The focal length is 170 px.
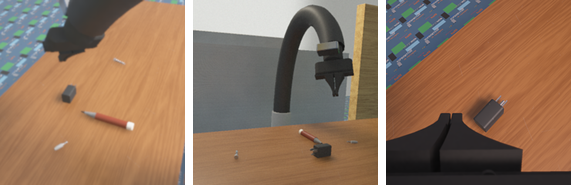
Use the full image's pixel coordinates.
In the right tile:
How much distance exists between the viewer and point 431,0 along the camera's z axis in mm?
1375

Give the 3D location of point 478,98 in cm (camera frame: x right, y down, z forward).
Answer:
(-0.1, 1.2, 30.8)

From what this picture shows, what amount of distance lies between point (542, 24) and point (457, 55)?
0.189m

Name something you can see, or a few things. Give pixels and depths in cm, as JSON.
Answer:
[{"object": "plug", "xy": [489, 114], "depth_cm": 26.2}]

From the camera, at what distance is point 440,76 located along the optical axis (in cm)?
33.7

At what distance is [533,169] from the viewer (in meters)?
0.253

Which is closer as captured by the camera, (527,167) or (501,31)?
(527,167)

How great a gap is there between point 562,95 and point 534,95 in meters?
0.045

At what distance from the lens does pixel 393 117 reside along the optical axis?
31.1 cm

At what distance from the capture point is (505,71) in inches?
12.79

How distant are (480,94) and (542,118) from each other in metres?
0.112

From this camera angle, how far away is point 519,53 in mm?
337

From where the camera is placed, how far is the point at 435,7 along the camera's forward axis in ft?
4.379

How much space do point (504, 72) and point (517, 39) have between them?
8.1 centimetres

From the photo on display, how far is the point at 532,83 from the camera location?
0.309 m

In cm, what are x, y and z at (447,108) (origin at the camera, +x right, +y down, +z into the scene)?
(-5.7, 3.0, 30.6)
